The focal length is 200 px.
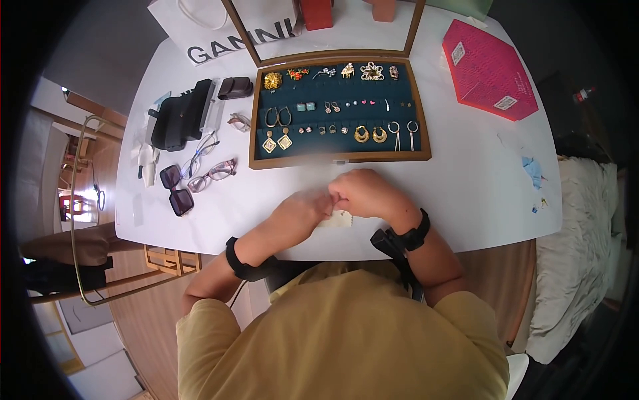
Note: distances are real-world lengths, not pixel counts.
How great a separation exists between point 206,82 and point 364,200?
19.30 inches

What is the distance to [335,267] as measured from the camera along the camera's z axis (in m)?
0.45

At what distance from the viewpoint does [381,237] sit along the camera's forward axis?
0.33 m

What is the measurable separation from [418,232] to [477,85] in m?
0.33

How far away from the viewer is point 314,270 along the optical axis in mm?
465

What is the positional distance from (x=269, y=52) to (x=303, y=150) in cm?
30.0

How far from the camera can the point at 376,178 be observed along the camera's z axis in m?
0.31

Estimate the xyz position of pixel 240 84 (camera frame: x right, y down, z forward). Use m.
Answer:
(-0.199, -0.267, 0.374)

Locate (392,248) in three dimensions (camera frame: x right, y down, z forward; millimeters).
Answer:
(108, 78, 330)

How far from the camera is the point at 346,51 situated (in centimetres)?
35.5

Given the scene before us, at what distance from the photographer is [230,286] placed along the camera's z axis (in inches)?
11.74

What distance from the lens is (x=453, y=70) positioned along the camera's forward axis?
1.212 ft

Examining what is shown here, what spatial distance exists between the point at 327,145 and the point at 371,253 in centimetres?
22.0

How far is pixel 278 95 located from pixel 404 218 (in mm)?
346

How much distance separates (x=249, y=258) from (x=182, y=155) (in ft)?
1.17

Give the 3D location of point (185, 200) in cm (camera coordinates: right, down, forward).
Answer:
(-34.7, -0.4, 40.5)

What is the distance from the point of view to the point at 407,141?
14.52 inches

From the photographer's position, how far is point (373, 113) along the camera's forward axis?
0.37m
